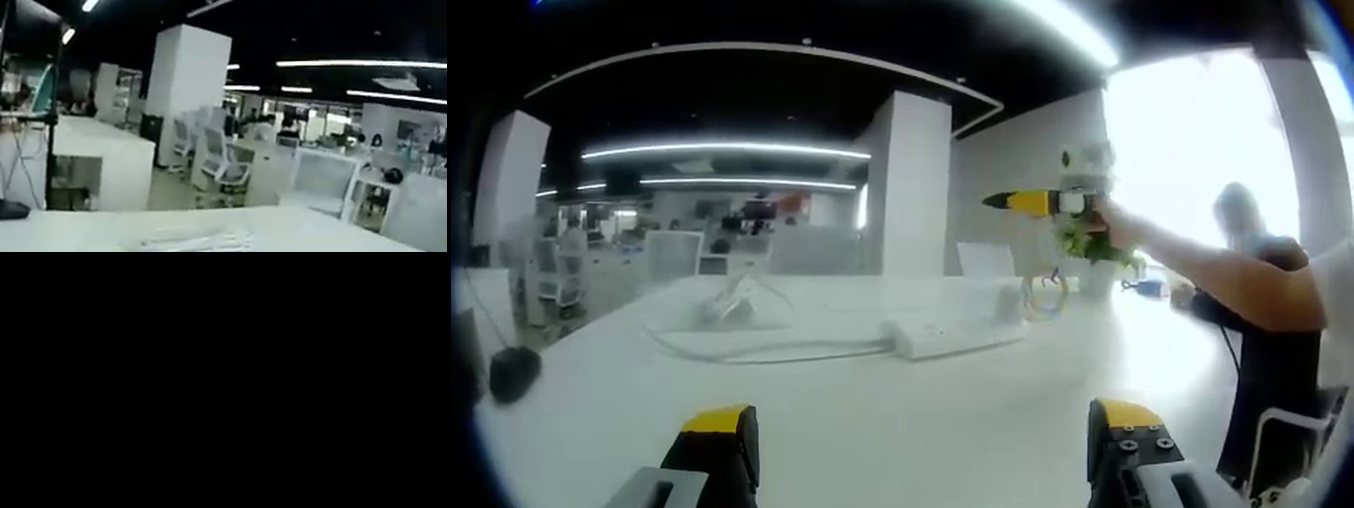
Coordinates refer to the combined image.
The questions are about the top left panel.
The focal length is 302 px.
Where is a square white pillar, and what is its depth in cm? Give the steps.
Position in the image: (183, 89)
Edge pixels: (148, 90), (221, 104)
Span in pixels = √((221 - 148)² + (104 - 90)²) = 74 px
Physical span ≈ 116.2 cm
Depth = focal length × physical span / span in pixels = 302 × 116.2 / 74 = 474.2 cm
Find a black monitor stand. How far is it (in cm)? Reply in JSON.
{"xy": [7, 211], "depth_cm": 52.6}
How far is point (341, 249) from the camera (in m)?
0.638
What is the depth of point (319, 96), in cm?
438.0
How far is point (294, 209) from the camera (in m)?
0.972
